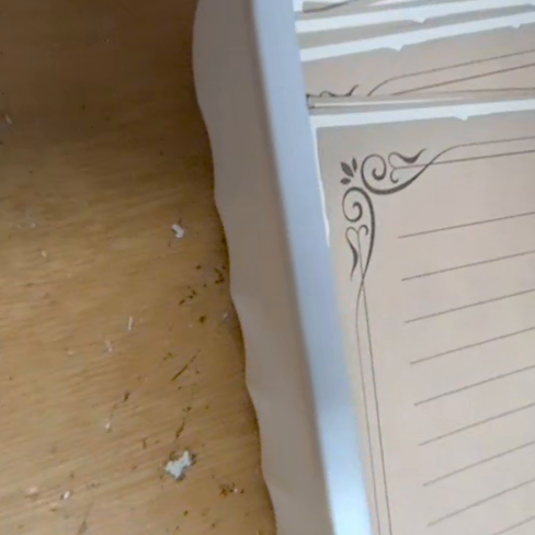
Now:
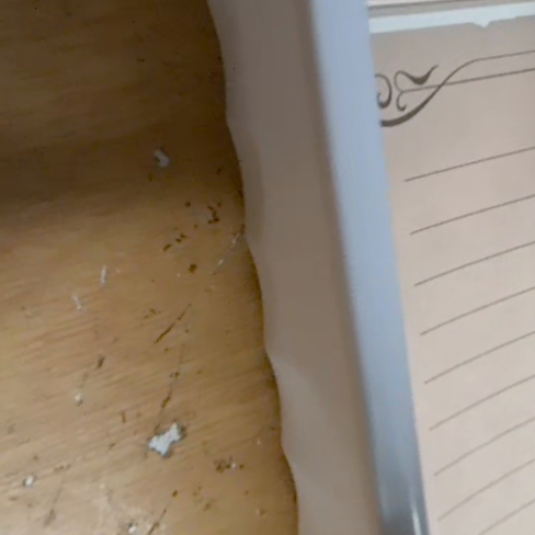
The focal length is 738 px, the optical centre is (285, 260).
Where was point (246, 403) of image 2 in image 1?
[246, 437]
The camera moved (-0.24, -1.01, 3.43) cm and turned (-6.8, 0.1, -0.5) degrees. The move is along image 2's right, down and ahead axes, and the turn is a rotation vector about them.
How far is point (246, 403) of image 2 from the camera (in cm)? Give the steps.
In image 1: (246, 437)
Lens distortion: small, but non-square pixels can throw off triangulation
Depth ≈ 16.7 cm
